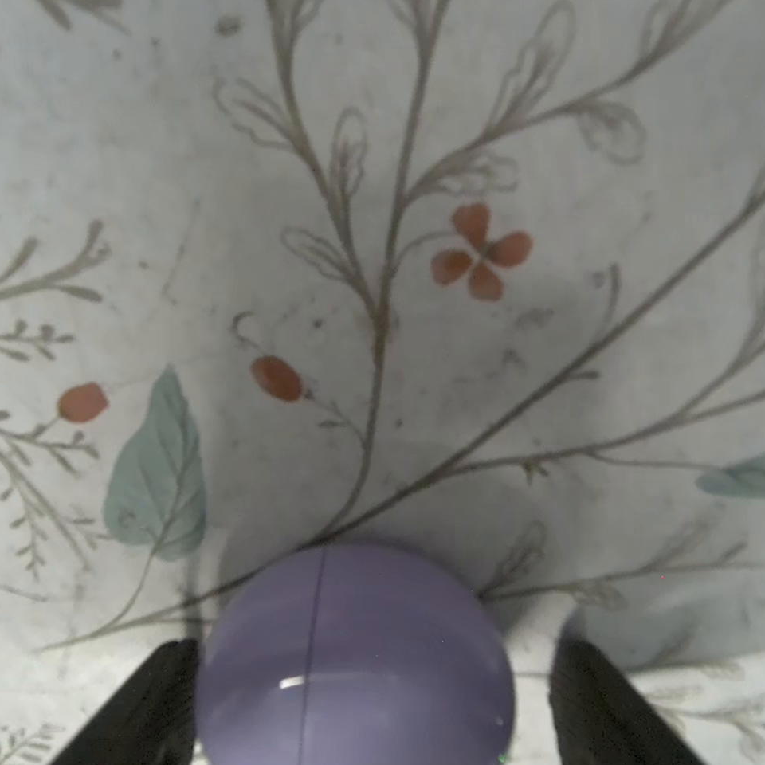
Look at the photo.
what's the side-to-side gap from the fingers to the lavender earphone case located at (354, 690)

4 millimetres left

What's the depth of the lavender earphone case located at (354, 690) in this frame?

73 millimetres

